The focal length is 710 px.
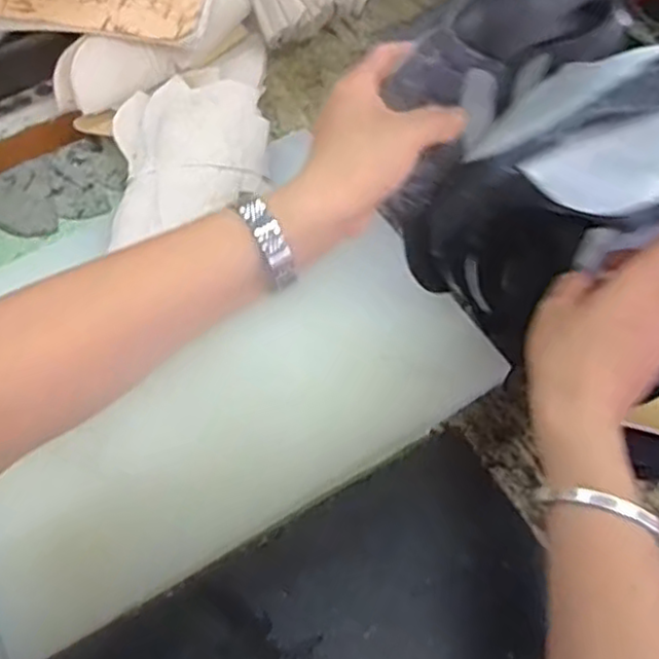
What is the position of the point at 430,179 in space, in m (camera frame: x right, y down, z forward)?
(0.055, -0.085, 0.399)

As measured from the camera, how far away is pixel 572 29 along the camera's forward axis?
39.6cm

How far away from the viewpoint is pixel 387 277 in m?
0.473

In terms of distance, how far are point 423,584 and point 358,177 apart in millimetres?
229

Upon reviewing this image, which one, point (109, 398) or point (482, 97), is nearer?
point (109, 398)

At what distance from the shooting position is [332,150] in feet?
1.178

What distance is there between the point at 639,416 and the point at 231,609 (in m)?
0.284

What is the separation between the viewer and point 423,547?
426mm

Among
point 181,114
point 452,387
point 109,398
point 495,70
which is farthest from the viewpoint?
point 181,114

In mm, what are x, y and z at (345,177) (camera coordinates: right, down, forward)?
(8, -78, 361)

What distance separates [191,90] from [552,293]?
33.3 cm

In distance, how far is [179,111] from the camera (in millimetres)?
556

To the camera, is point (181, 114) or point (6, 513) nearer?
point (6, 513)

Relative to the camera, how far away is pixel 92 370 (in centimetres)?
33.7

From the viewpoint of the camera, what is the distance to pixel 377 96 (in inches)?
14.73

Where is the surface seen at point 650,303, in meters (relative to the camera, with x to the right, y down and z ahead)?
(0.167, -0.015, 0.393)

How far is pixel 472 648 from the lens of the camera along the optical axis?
0.406 m

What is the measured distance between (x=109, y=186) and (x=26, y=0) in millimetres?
182

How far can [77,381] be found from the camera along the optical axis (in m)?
0.334

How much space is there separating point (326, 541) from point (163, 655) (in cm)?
10.6

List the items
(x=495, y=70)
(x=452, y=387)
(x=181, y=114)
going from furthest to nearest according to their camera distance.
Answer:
(x=181, y=114)
(x=452, y=387)
(x=495, y=70)

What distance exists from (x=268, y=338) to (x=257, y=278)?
116 millimetres

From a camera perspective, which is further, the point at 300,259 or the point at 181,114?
the point at 181,114
